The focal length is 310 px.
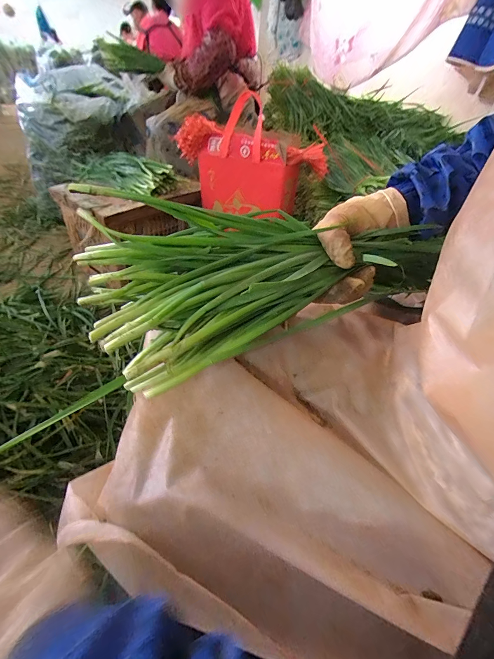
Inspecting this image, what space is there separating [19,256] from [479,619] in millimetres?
1514

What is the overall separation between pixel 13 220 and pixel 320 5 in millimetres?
1849

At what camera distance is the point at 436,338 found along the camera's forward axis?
0.196 m

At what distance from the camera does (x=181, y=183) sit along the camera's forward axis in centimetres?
106.1

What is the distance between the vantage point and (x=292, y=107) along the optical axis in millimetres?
1207

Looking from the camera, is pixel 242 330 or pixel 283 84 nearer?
pixel 242 330

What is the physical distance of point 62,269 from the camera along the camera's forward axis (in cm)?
116.0

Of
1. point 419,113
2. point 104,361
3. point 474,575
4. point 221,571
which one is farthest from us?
point 419,113

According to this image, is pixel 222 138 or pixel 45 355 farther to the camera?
pixel 222 138

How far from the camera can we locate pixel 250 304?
0.249 metres

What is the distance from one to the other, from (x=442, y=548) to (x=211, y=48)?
60.01 inches

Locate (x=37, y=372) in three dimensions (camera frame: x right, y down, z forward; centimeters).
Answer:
(-41.7, 8.6, 61.5)

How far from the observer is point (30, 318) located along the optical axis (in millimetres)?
820

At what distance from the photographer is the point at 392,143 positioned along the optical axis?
112.7 cm

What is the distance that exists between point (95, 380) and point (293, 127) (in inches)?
45.66

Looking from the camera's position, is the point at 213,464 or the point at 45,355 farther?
the point at 45,355

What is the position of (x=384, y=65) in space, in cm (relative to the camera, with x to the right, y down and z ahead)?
(59.0, -112.8, 132.4)

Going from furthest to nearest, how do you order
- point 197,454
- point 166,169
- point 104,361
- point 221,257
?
point 166,169, point 104,361, point 221,257, point 197,454

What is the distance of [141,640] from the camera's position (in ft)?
0.416

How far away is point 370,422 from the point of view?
26.9 cm

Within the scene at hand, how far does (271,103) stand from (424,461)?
1.615 meters

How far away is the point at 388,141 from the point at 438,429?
1.255 m

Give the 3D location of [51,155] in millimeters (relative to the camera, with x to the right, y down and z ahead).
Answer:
(-827, -736, 1308)
